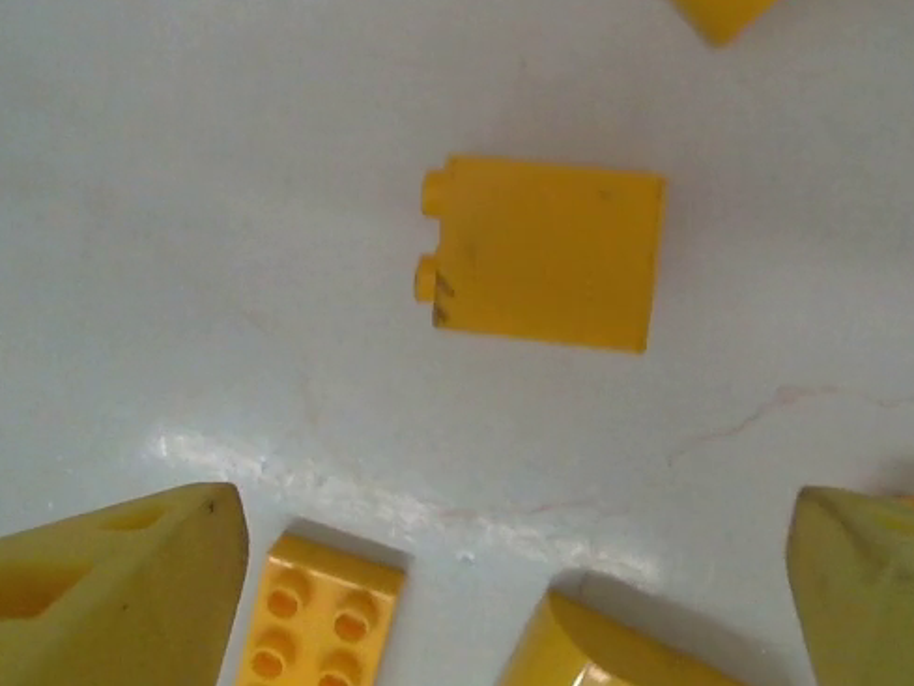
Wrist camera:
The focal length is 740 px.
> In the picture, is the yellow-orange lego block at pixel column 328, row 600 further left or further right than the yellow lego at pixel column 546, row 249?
left
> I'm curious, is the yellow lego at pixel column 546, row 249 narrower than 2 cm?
no
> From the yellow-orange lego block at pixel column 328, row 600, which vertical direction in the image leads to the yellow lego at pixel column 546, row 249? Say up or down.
up
